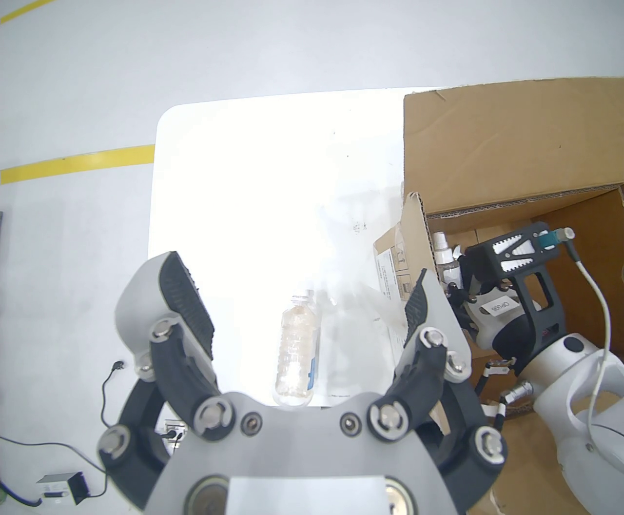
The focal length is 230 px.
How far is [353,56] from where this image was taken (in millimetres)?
1170

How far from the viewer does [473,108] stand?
0.218 meters

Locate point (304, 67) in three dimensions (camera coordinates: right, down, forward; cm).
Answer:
(0.9, -100.9, 117.3)

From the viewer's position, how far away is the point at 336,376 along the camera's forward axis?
1.329 feet

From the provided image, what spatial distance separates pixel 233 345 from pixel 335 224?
289mm

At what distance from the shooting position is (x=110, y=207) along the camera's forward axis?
1.145 m

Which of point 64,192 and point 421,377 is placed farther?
point 64,192

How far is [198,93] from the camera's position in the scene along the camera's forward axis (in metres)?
1.182

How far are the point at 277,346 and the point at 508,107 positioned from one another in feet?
1.461

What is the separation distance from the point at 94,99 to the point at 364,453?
1908 millimetres

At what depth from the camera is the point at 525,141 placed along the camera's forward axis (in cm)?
22.9

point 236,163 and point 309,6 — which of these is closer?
point 236,163

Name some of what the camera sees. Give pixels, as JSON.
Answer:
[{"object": "clear plastic water bottle", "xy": [295, 348]}, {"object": "crumpled clear plastic sheet", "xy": [360, 302]}]

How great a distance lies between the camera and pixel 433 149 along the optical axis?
23.6 centimetres

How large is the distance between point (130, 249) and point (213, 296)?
975 millimetres

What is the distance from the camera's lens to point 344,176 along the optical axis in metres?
0.453

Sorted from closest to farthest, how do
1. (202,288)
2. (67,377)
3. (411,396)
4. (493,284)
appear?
(411,396), (493,284), (202,288), (67,377)

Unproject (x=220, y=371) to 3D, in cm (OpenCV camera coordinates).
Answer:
(-14.8, 19.9, 41.1)
